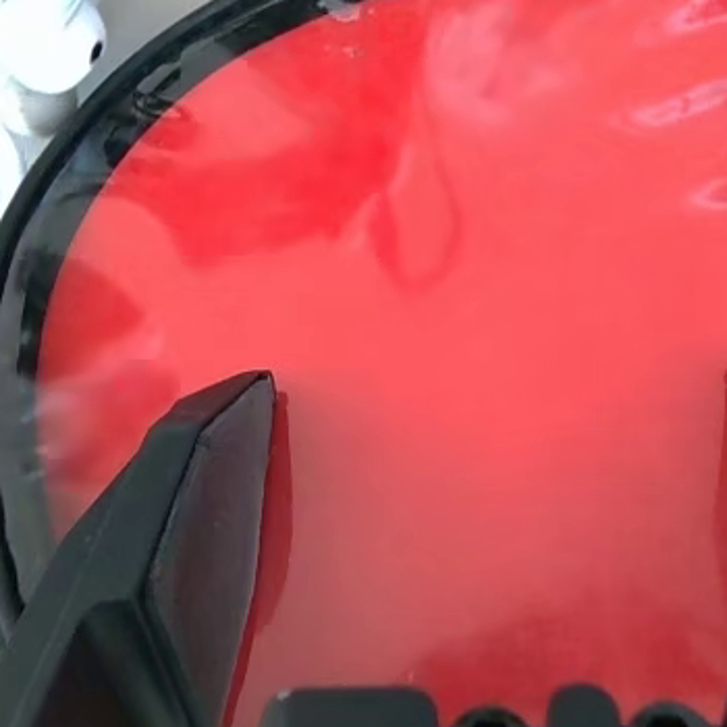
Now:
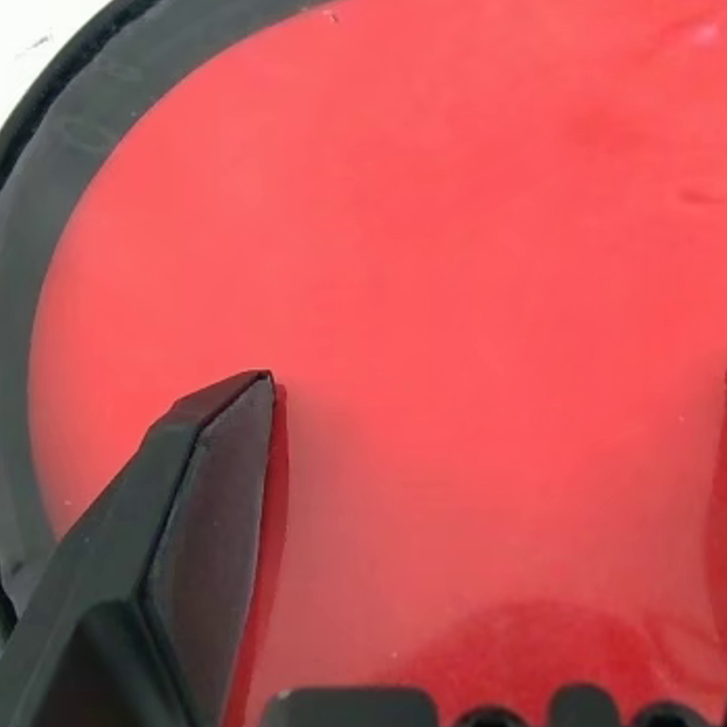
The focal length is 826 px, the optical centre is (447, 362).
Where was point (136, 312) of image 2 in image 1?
[134, 329]
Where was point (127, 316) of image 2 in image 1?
[125, 333]
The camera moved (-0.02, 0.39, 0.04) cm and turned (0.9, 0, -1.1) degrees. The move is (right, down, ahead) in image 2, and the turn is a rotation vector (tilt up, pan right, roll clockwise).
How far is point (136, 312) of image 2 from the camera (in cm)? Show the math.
Same point in image 1: (134, 329)
Lens distortion: small
Without the rotation = (134, 329) rotated by (-0.9, 0, 1.1) degrees = (135, 336)
Shift in y = 336 - 312 = 24 px
Pixels from centre = 336 - 362 = -26 px
Depth = (focal length * move down - pixels from centre * move ahead) / shift = (826 * 0.39 - (-26) * 0.04) / 24 = (322.14 - (-1.04)) / 24 = 323.18 / 24 = 13.5 cm
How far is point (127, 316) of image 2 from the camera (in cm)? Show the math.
Same point in image 1: (125, 333)
Lens distortion: small
Without the rotation = (125, 333) rotated by (-0.9, 0, 1.1) degrees = (126, 340)
Shift in y = 340 - 316 = 24 px
Pixels from centre = 340 - 362 = -22 px
Depth = (focal length * move down - pixels from centre * move ahead) / shift = (826 * 0.39 - (-22) * 0.04) / 24 = (322.14 - (-0.88)) / 24 = 323.02 / 24 = 13.5 cm
